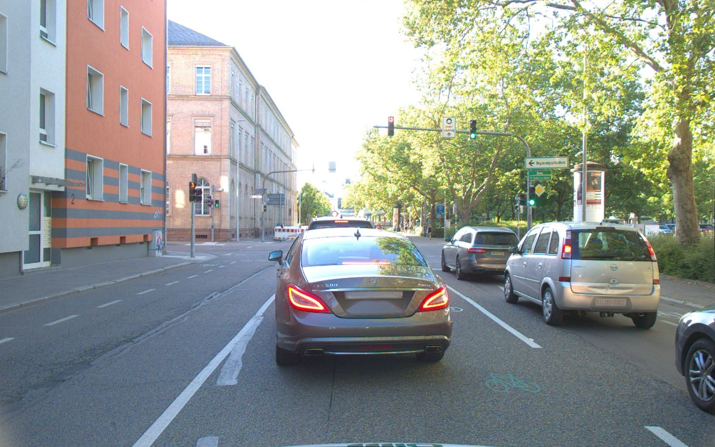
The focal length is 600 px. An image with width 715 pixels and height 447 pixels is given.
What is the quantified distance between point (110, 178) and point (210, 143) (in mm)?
23825

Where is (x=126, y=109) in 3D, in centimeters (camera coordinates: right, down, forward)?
(-892, -395, 2267)

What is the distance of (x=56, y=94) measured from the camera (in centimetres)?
1723

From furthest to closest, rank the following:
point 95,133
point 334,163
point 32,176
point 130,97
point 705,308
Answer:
point 334,163 > point 130,97 > point 95,133 > point 32,176 > point 705,308

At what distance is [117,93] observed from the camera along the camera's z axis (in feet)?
70.9

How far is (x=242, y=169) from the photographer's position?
164ft

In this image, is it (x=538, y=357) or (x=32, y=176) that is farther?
(x=32, y=176)

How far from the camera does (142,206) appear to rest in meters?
24.2

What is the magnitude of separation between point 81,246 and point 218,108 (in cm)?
2692

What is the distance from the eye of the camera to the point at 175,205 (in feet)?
145

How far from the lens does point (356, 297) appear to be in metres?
5.69

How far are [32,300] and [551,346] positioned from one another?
32.0 ft

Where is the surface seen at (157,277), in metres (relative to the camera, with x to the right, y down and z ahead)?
(-6.08, 1.62, 17.78)

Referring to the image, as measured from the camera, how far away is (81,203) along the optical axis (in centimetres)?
1871

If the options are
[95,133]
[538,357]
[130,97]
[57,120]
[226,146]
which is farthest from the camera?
[226,146]

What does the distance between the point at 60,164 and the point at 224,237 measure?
2667cm

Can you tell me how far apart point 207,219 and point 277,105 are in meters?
23.9

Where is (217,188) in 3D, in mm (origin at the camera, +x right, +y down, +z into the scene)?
(-10640, -2169, 43847)

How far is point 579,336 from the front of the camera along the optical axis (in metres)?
8.50

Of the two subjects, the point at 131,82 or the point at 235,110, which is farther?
the point at 235,110

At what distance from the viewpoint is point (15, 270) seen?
15.4m

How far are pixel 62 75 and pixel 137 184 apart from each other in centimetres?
662

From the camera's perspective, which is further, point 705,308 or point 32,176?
point 32,176
